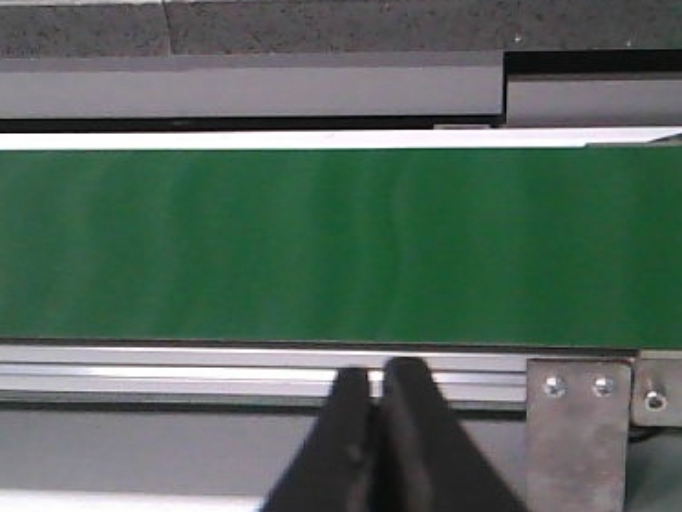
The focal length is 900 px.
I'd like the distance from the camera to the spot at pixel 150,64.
about 616 millimeters
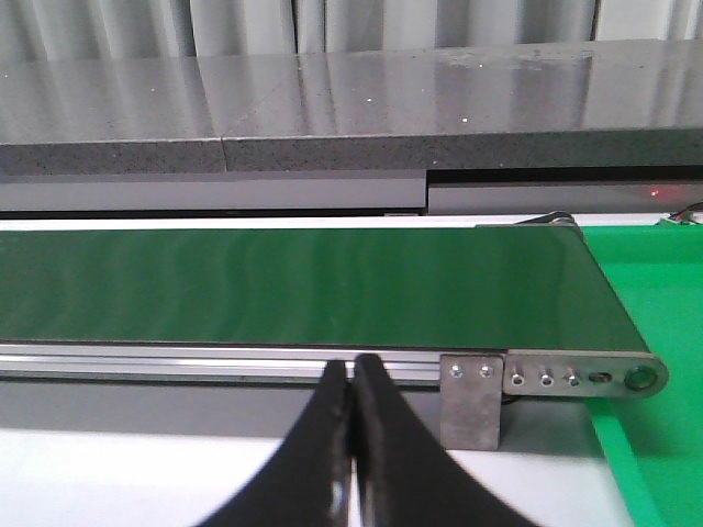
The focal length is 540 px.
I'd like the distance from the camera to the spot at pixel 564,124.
about 561 millimeters
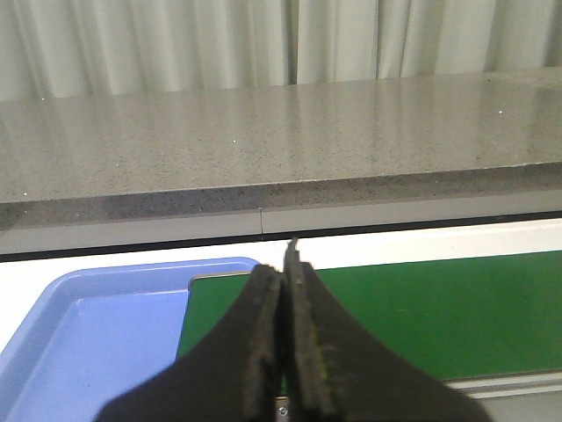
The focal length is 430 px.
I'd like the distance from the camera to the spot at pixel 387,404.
about 60 millimeters
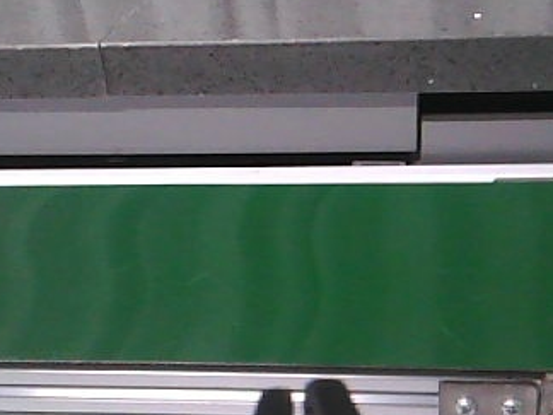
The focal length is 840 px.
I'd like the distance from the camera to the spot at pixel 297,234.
about 385 millimeters
